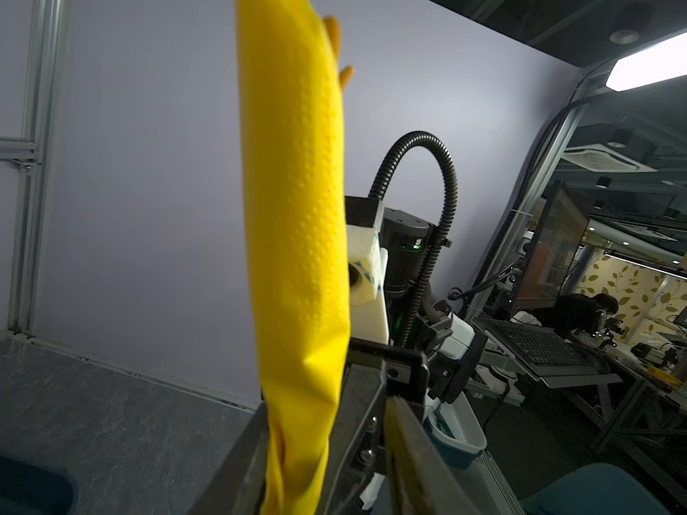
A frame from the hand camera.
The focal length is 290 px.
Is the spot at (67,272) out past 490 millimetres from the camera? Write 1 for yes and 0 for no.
1
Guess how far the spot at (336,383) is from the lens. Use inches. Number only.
3
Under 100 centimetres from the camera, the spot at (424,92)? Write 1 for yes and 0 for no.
1
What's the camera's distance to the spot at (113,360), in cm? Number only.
67
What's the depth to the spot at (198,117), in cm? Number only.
59
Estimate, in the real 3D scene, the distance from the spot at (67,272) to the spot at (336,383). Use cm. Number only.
86
